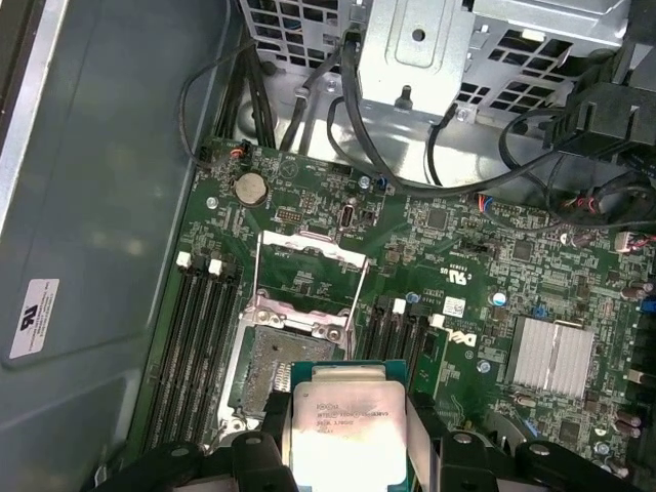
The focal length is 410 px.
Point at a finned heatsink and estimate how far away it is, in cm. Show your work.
Pixel: (551, 354)
Opposite edges: (511, 349), (589, 364)
Size in the image = sqrt((589 - 511)^2 + (364 - 349)^2) = 79 px
Real size ≈ 4.6 cm
Depth = focal length * real size / size in the image = 410 * 4.6 / 79 = 23.9 cm
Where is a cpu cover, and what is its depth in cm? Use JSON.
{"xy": [308, 243], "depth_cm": 26.5}
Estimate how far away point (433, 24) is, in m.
0.189
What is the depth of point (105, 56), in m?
0.152
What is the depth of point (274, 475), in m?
0.090
